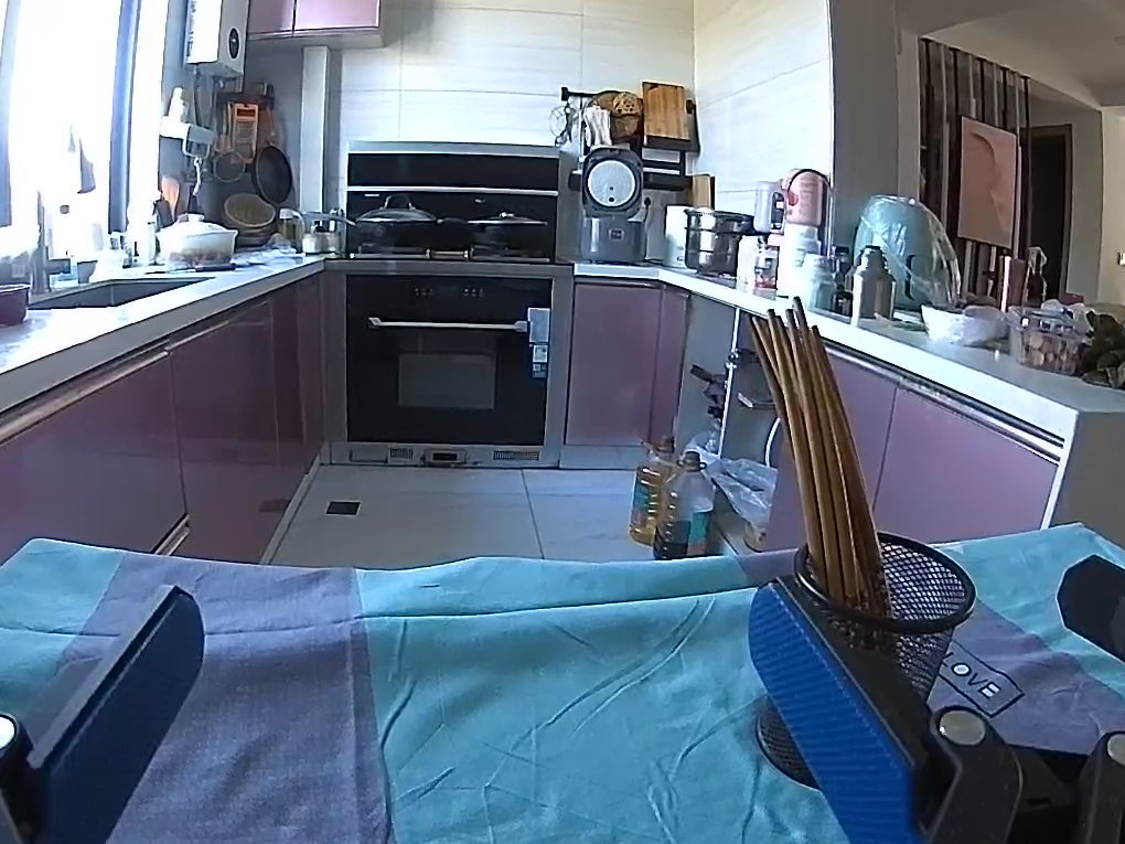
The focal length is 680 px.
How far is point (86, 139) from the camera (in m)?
1.791
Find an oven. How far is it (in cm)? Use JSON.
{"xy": [452, 376], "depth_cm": 245.1}
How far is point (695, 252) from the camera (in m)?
2.154
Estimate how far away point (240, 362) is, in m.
1.463
